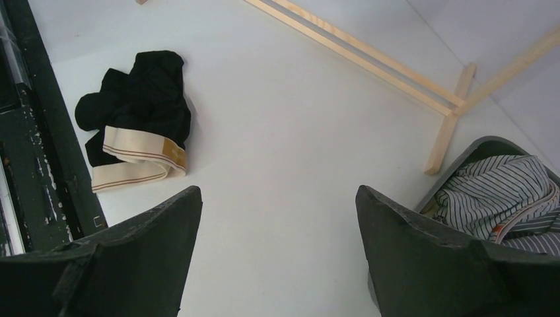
The lateral offset of the grey-and-white striped cloth at [496, 198] from the gripper fingertips is 282mm to the right.
The range from the camera to the grey-and-white striped cloth at [496, 198] is 367mm.
